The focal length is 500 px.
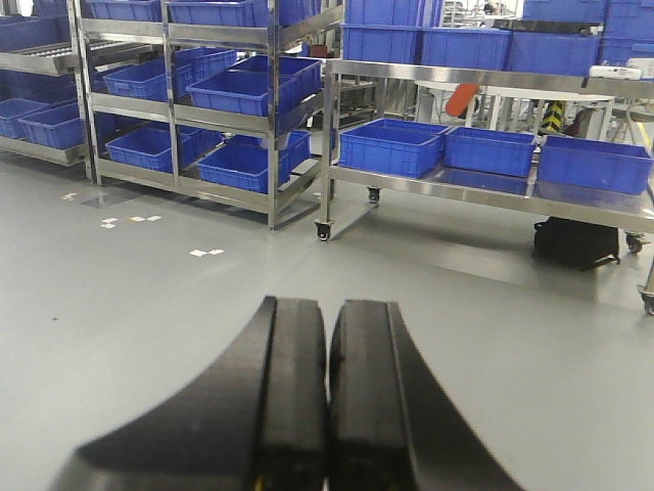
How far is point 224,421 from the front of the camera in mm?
71

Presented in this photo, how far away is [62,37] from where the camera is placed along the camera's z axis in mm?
3371

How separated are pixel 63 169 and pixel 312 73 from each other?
1.767 metres

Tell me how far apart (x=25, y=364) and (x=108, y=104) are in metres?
1.672

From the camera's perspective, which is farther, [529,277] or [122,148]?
[122,148]

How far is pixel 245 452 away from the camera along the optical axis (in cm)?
6.4

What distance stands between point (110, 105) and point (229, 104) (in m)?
0.785

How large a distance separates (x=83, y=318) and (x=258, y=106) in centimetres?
118.4

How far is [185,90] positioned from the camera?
105.96 inches

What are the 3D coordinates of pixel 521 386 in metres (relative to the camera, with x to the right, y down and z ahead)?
(0.607, 0.485, 1.519)

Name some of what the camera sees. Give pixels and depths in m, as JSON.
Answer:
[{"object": "black bag", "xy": [577, 242], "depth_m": 2.294}]

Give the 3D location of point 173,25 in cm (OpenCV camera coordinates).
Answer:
(-68.8, -94.3, 242.5)

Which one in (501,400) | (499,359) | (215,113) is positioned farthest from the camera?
(215,113)

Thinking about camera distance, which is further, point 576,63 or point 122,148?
point 122,148

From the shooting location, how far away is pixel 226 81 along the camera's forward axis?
2.693m

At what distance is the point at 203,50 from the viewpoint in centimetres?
301.3

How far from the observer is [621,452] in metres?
1.294

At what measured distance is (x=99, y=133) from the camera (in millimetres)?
2949
